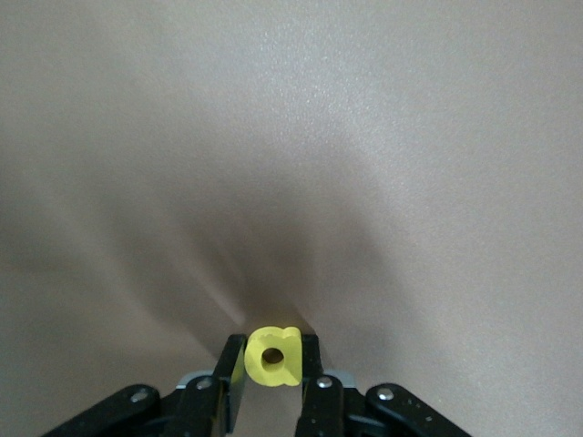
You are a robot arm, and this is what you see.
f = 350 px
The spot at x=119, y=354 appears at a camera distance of 16.0 cm.
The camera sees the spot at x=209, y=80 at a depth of 13.8 cm.
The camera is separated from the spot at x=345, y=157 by 14.3 cm.
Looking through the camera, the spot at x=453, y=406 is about 16.4 cm away.
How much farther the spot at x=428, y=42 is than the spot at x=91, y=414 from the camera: 3.5 cm.
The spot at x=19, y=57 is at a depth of 13.6 cm.
